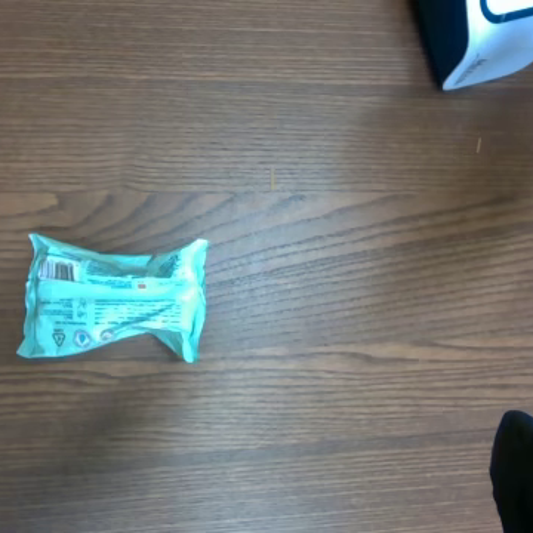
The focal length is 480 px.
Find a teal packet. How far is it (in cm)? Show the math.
Location: (102, 298)
Edge pixels: (26, 295), (205, 302)
Size in pixels = √((205 − 26)² + (302 − 295)²) = 179 px
Actual size ≈ 12.3 cm
Distance = focal length × actual size / size in pixels = 480 × 12.3 / 179 = 33.0 cm
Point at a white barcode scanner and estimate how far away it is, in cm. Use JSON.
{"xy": [487, 36], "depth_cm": 34.7}
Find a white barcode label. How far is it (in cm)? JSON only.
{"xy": [57, 268], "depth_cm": 32.1}
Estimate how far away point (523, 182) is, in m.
0.41
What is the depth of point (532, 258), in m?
0.41
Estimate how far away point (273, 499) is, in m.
0.36
